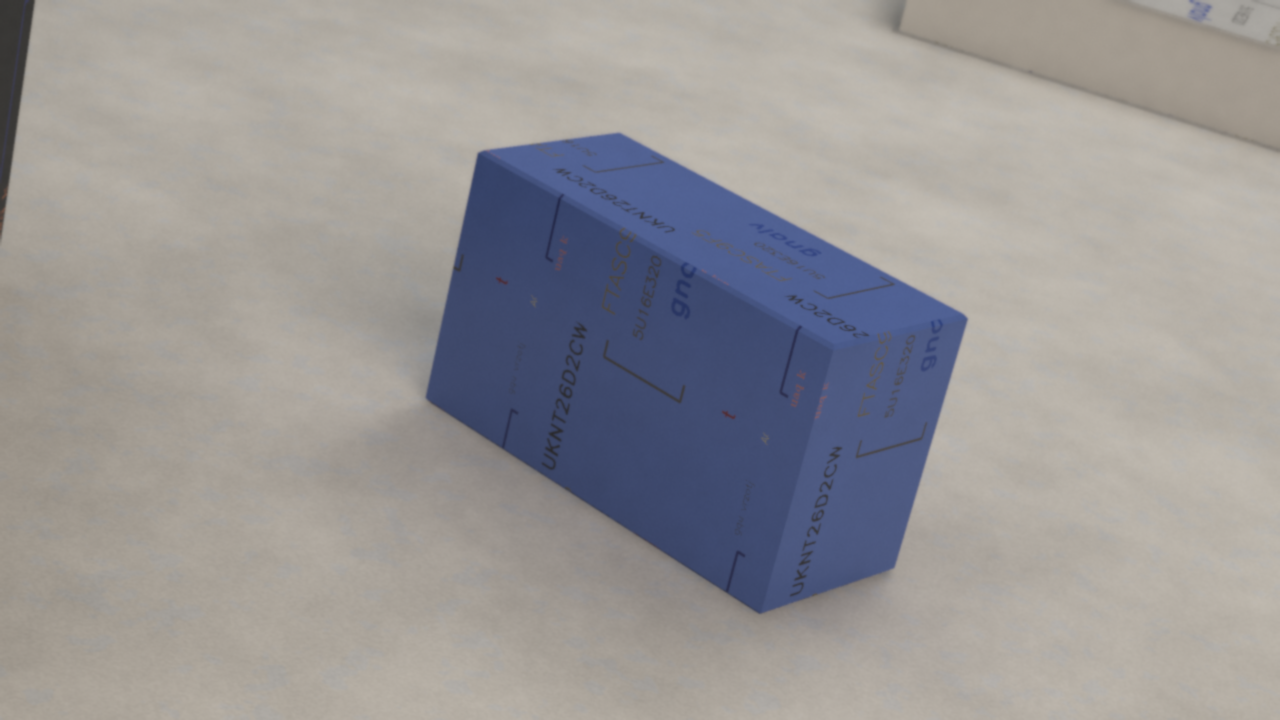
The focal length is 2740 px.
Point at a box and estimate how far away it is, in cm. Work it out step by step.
Pixel: (692, 365)
Endpoints: (457, 250), (916, 493)
Span in the image = √((916 − 457)² + (493 − 250)²) = 519 px
Physical span ≈ 10.1 cm
Distance = focal length × physical span ÷ span in the image = 2740 × 10.1 ÷ 519 = 53.3 cm
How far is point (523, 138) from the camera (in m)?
0.713
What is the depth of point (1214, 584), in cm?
55.8
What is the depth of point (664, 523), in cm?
51.3
